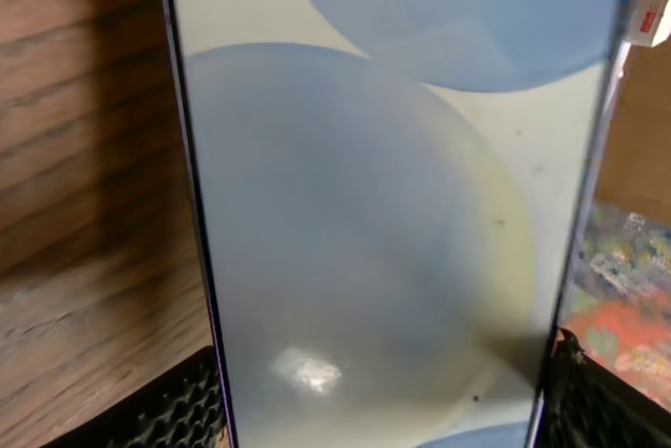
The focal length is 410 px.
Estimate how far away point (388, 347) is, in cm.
8.9
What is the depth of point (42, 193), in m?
0.08
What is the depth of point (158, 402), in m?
0.08
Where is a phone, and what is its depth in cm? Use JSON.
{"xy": [394, 126], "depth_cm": 6.9}
